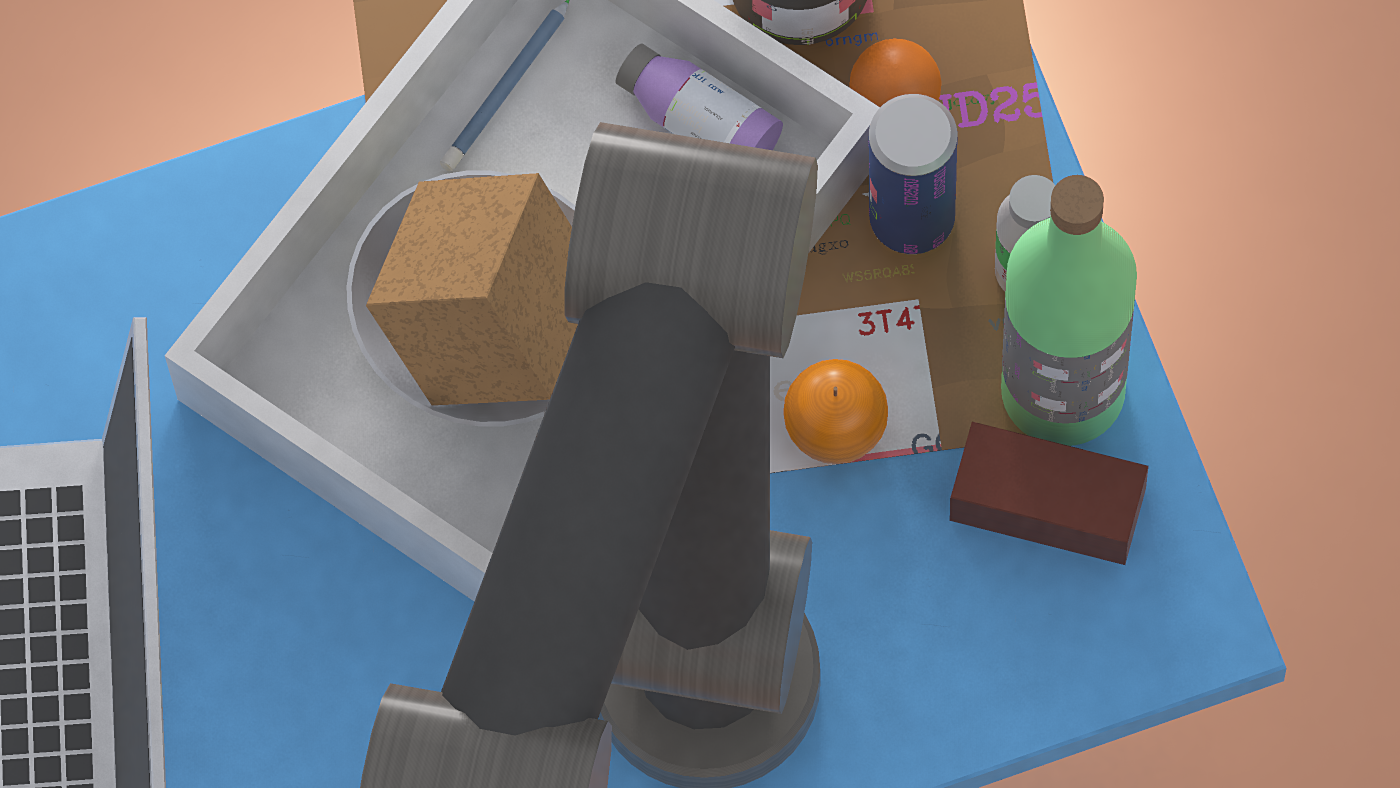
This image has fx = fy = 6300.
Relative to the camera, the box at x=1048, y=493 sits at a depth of 3.77 m.
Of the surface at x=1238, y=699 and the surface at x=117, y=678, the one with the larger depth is the surface at x=1238, y=699.
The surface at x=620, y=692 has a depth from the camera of 3.75 m.
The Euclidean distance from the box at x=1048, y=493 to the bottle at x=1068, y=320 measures 0.16 m.
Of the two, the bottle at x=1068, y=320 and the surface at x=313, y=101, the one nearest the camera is the bottle at x=1068, y=320.
